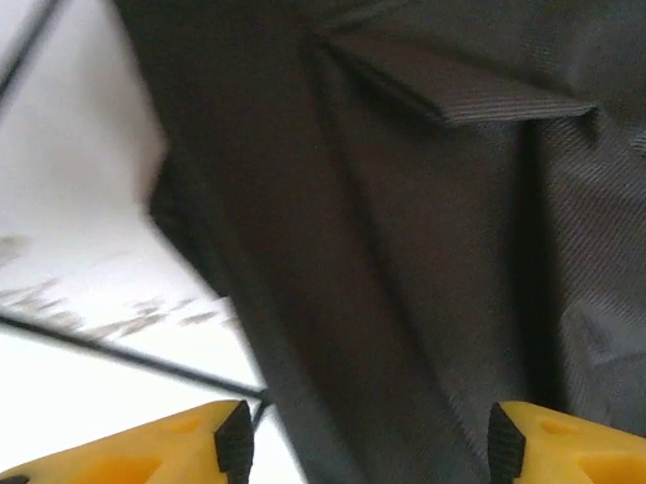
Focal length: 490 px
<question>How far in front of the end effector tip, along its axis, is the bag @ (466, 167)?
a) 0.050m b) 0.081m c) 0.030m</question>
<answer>b)</answer>
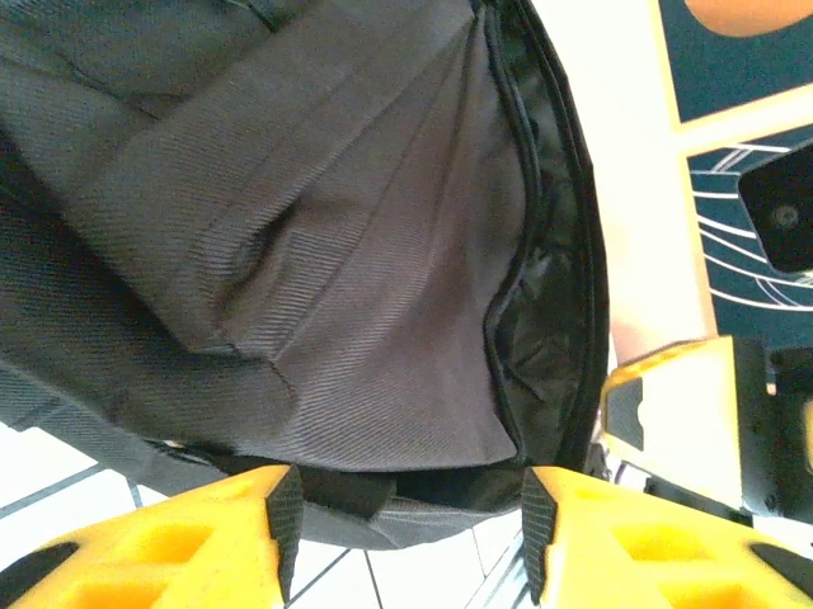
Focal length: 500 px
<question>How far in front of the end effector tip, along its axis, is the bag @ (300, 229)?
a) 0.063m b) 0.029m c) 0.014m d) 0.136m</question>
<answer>a)</answer>
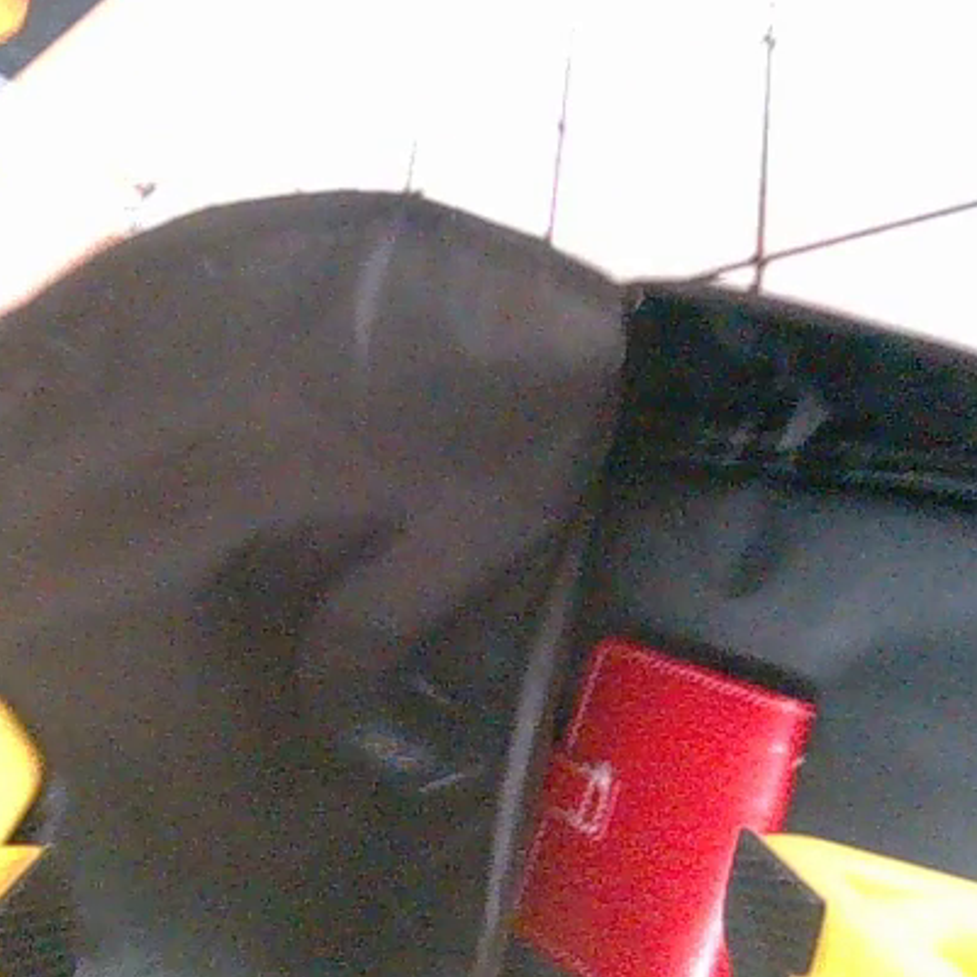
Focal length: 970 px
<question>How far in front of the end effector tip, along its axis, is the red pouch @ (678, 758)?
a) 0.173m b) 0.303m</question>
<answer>a)</answer>
